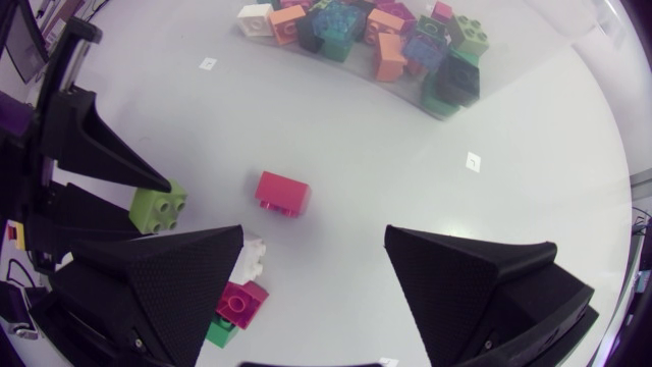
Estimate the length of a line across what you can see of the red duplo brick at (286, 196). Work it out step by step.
True size ≈ 3.4 cm
Edges: (257, 187), (307, 203)
Size in pixels = √((307 - 257)² + (203 - 187)²) = 52 px
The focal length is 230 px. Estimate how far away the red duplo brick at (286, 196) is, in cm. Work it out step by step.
Distance = focal length × true size / size in pixels = 230 × 3.4 / 52 = 15.0 cm
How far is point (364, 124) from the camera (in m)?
0.186
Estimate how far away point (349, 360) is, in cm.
14.5
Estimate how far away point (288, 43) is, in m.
0.192
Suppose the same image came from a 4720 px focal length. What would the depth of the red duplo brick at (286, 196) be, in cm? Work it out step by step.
Distance = focal length × true size / size in pixels = 4720 × 3.4 / 52 = 308.6 cm
